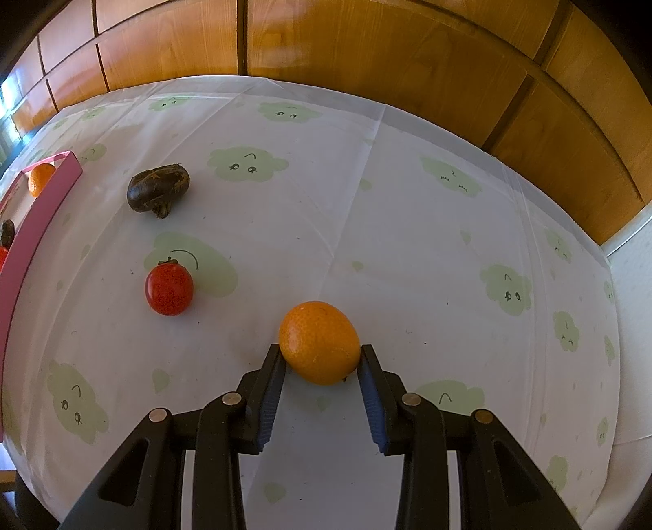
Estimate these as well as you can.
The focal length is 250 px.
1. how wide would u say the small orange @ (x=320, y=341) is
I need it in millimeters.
40 mm
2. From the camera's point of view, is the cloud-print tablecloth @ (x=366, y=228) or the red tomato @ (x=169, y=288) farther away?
the cloud-print tablecloth
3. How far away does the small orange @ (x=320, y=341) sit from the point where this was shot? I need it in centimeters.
10.6 cm
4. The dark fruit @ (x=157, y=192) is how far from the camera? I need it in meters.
0.125 m
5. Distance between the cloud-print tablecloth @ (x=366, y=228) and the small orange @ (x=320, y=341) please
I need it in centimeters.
9.0 cm
